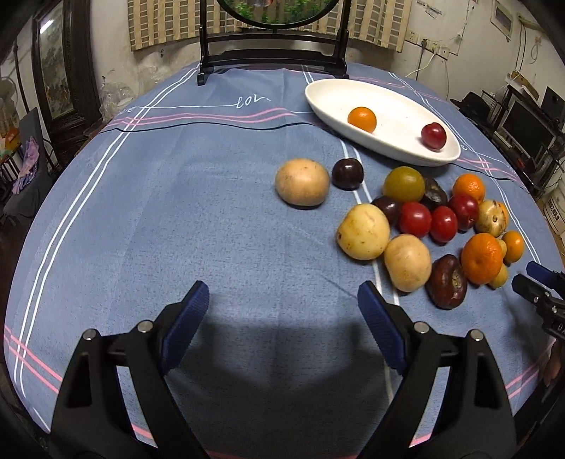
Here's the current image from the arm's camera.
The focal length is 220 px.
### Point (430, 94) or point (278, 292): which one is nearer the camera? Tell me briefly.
The closer one is point (278, 292).

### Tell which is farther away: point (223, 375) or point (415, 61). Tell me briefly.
The more distant is point (415, 61).

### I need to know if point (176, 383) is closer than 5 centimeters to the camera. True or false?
false

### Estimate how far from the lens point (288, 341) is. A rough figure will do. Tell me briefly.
About 12 centimeters.

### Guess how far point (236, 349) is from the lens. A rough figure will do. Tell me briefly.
Around 11 centimeters.

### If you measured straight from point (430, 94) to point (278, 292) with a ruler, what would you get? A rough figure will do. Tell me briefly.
Just about 71 centimeters.

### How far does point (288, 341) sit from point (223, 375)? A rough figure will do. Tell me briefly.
That's roughly 4 centimeters.

